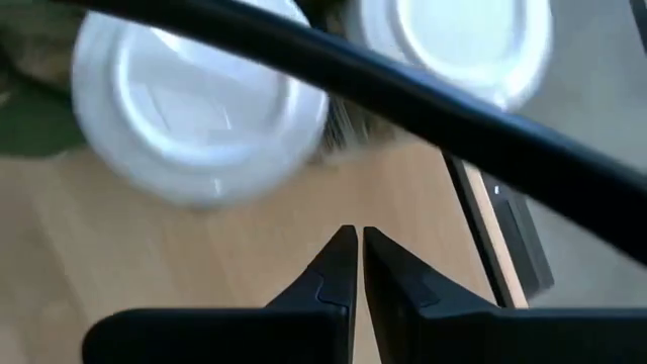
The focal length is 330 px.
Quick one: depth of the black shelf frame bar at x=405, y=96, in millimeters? 42 mm
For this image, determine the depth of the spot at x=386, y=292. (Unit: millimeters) 76 mm
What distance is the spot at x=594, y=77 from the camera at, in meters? 1.19 m
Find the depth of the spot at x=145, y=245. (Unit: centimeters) 16 cm
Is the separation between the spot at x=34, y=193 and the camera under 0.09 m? nope
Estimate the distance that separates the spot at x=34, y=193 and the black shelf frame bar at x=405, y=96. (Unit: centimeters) 23 cm
